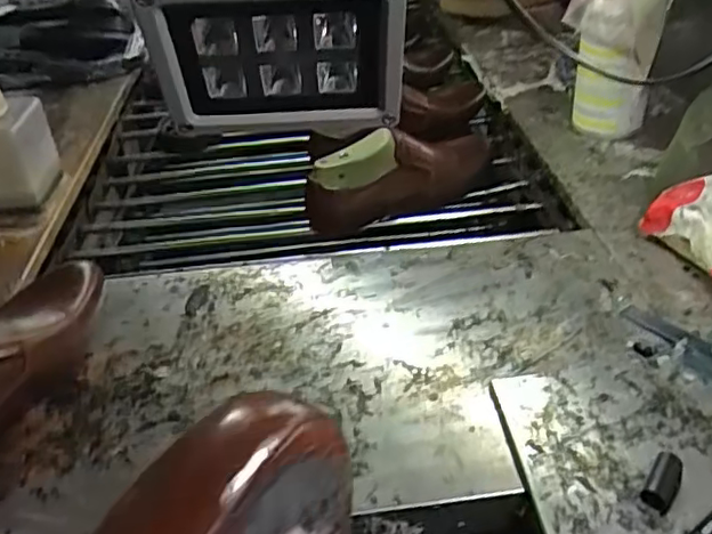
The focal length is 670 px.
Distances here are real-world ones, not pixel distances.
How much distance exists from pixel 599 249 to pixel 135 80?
0.924 meters

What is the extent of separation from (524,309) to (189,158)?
1.920 feet

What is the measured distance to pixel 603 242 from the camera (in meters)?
0.672

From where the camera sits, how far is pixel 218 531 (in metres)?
0.118

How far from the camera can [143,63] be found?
1249 mm

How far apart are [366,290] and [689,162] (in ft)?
1.161

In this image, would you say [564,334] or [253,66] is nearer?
[253,66]

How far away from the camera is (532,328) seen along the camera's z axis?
569 millimetres

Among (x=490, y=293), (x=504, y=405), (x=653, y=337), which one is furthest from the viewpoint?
(x=490, y=293)

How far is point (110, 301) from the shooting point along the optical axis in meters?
0.647

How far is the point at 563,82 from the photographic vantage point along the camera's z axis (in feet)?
3.309

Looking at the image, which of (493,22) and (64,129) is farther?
(493,22)

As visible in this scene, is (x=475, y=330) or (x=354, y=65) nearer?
(x=354, y=65)

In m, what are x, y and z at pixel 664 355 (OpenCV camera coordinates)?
(0.241, 0.069, 0.521)

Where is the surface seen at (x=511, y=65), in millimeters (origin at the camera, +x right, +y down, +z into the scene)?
(264, -342, 1137)

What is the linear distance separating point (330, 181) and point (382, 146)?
7.5cm

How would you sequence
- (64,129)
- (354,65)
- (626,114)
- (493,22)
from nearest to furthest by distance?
(354,65) < (626,114) < (64,129) < (493,22)

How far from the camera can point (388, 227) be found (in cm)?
82.9

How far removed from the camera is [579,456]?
0.453 metres

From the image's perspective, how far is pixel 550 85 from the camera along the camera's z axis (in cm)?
101.8

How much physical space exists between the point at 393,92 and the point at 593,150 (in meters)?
0.575

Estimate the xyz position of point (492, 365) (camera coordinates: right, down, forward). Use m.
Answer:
(0.109, 0.079, 0.537)

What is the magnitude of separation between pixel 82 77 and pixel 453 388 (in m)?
0.995
